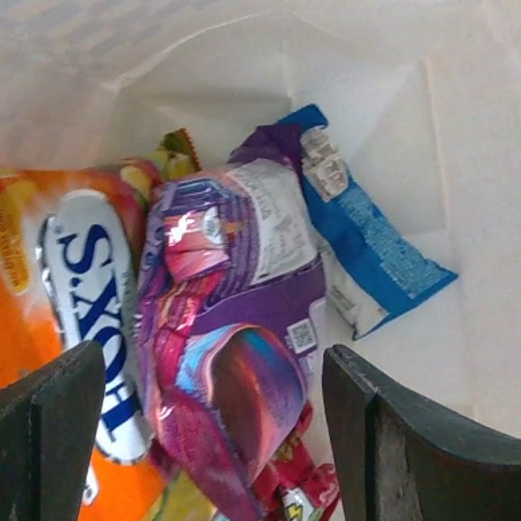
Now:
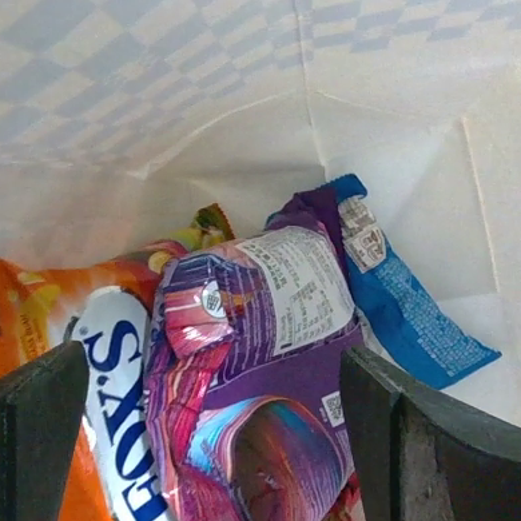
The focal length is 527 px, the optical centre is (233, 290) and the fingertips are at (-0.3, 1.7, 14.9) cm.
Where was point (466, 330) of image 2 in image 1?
[425, 254]
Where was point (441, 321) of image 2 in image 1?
[401, 245]
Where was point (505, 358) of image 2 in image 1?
[458, 283]
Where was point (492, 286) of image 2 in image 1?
[443, 222]
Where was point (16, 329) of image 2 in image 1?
out of view
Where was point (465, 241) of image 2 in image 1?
[421, 175]
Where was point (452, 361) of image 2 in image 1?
[412, 283]
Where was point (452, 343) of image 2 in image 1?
[412, 266]
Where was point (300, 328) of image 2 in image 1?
[278, 260]
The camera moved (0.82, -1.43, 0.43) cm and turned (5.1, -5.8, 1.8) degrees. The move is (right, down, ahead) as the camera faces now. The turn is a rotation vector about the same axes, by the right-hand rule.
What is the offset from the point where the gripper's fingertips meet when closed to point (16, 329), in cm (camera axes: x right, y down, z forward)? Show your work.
In image 1: out of view, so can't triangulate
Estimated depth ≈ 14.3 cm
Right of the camera = (x - centre x) * depth / focal length = (16 - 233) * 14.3 / 527 = -5.9 cm
Down from the camera = (y - centre y) * depth / focal length = (329 - 290) * 14.3 / 527 = 1.1 cm
Offset = (right, down, depth) - fingertips = (-5.9, 1.1, 14.3) - (-0.3, 1.7, 14.9) = (-5.6, -0.6, -0.6) cm
Is that point where the fingertips would close? no
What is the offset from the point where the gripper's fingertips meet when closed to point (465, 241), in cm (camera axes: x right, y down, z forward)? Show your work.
In image 1: (421, 175)
Lens distortion: small
Without the rotation = (421, 175) rotated by (-5.1, 5.8, -1.8) degrees = (477, 213)
Parallax in y = 213 - 241 = -28 px
Pixels from centre = 213 - 290 = -77 px
Depth = (focal length * move down - pixels from centre * move ahead) / parallax = (527 * (-1.43) - (-77) * 0.43) / (-28) = (-753.61 - (-33.11)) / (-28) = -720.5 / (-28) = 25.7 cm
Right of the camera = (x - centre x) * depth / focal length = (465 - 233) * 25.7 / 527 = 11.3 cm
Down from the camera = (y - centre y) * depth / focal length = (241 - 290) * 25.7 / 527 = -2.4 cm
Offset = (right, down, depth) - fingertips = (11.3, -2.4, 25.7) - (-0.3, 1.7, 14.9) = (11.6, -4.1, 10.8) cm
Is that point where the fingertips would close? no
